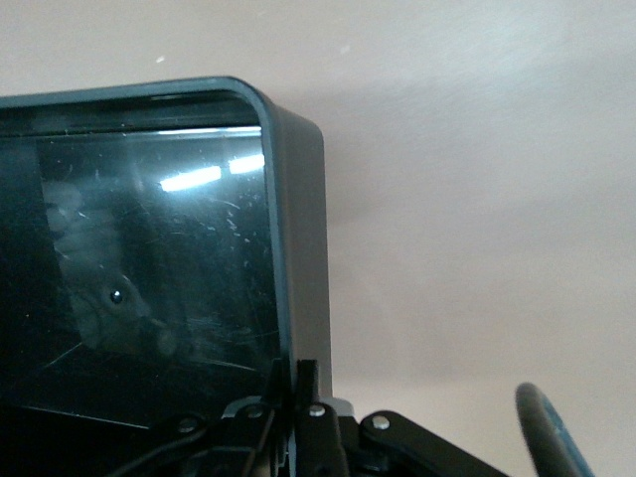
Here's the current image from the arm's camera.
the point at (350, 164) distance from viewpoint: 30.6 cm
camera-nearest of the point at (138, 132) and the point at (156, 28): the point at (138, 132)
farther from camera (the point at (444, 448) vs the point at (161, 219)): the point at (161, 219)
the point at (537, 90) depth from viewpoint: 28.4 cm
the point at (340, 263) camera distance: 33.2 cm
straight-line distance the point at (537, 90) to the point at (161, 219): 28.1 cm
